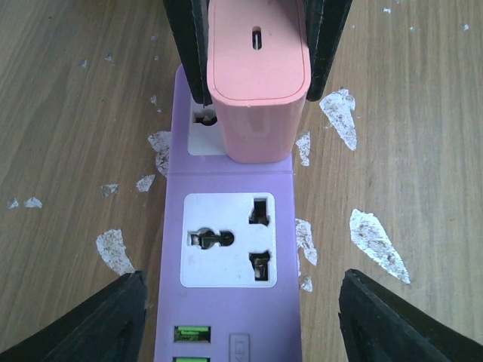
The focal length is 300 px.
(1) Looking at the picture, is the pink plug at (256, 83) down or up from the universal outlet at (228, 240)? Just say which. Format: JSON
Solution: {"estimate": "up"}
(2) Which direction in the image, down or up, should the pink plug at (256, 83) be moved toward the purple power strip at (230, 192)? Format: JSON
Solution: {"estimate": "down"}
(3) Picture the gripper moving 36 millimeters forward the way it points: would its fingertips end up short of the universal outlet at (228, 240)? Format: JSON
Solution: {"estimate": false}
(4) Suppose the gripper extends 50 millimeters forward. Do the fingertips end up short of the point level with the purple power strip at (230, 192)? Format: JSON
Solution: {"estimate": false}
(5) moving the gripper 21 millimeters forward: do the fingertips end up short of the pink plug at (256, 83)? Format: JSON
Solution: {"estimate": false}
